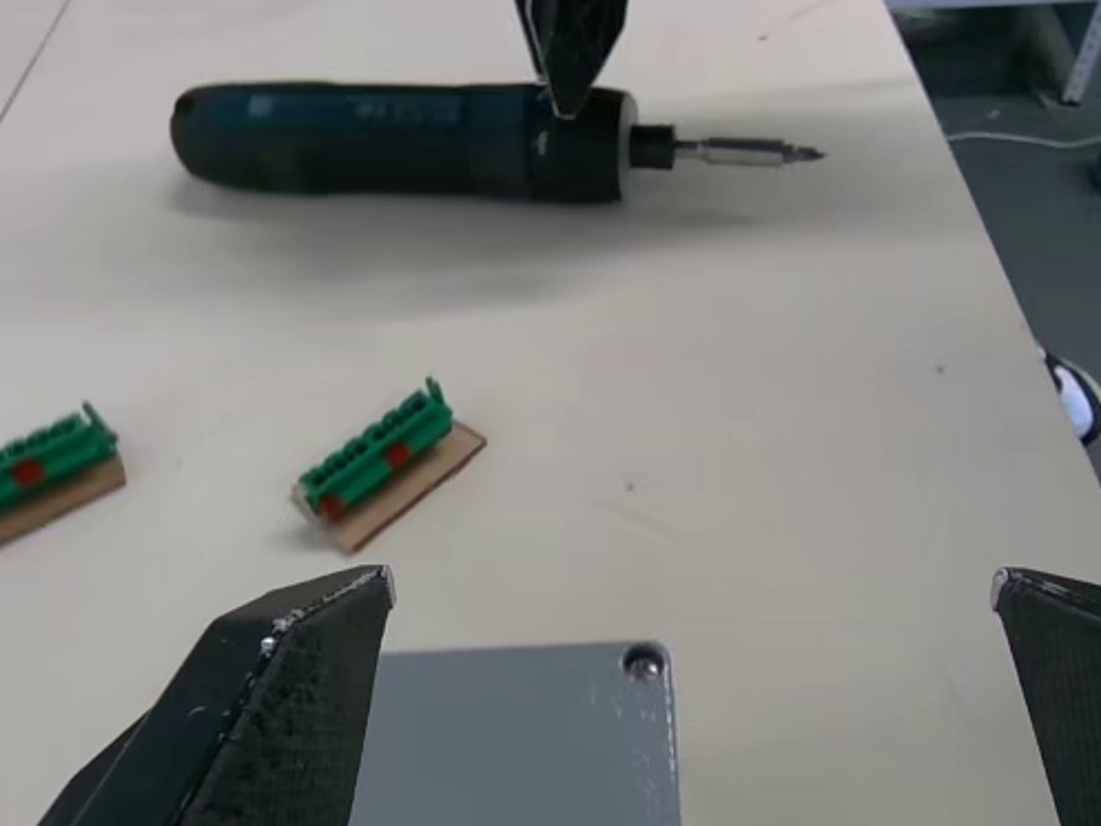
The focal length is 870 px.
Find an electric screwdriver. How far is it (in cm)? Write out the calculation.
Location: (297, 138)
Endpoints: (171, 131), (817, 152)
Apparent size = sqrt((817 - 171)^2 + (152 - 131)^2) = 646 px
Physical size ≈ 23.6 cm
Distance from the camera = focal length * physical size / apparent size = 870 * 23.6 / 646 = 31.8 cm
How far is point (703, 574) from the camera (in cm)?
22.2
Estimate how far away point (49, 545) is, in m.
0.240
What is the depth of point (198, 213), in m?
0.321
